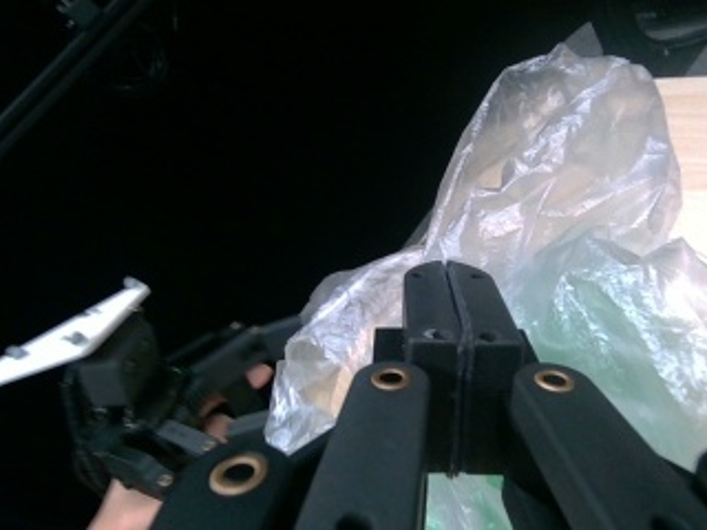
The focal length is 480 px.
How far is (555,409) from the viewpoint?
6.4 cm

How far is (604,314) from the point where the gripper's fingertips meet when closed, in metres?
0.06

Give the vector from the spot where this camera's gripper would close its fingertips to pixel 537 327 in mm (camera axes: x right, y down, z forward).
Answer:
(34, 12, 22)

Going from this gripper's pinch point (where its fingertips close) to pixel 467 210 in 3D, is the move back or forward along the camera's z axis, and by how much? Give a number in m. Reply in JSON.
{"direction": "forward", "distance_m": 0.050}

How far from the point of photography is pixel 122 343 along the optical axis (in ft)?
0.92

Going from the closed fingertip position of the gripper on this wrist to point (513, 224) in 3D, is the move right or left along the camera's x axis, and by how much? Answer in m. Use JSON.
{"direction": "right", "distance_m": 0.034}

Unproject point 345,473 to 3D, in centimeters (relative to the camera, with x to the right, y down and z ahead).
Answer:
(-0.1, 2.4, 5.4)

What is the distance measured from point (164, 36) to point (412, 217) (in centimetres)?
65.9

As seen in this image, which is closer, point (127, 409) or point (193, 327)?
point (127, 409)

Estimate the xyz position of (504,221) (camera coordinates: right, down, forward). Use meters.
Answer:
(0.050, -0.014, 0.156)

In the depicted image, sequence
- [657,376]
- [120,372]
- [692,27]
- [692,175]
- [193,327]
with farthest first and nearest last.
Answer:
[692,27] > [193,327] > [692,175] > [120,372] > [657,376]

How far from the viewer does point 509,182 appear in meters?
0.16

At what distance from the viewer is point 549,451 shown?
5.9cm

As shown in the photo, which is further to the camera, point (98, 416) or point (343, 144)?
point (343, 144)

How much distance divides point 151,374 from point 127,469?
58mm

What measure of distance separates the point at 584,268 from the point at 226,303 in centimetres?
97.8

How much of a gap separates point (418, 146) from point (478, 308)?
1131mm

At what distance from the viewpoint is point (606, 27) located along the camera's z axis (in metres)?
1.35

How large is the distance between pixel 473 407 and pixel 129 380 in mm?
244

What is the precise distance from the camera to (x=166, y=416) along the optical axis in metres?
0.28

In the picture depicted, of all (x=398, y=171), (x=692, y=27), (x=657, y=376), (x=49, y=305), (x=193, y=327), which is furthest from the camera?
(x=692, y=27)

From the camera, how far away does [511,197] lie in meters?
0.16

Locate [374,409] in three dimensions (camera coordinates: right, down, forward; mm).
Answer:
(3, 20, 65)

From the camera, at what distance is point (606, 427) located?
0.06 meters

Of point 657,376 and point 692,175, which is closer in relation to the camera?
point 657,376

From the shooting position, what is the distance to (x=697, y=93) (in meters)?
0.38

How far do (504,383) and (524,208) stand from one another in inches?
3.63
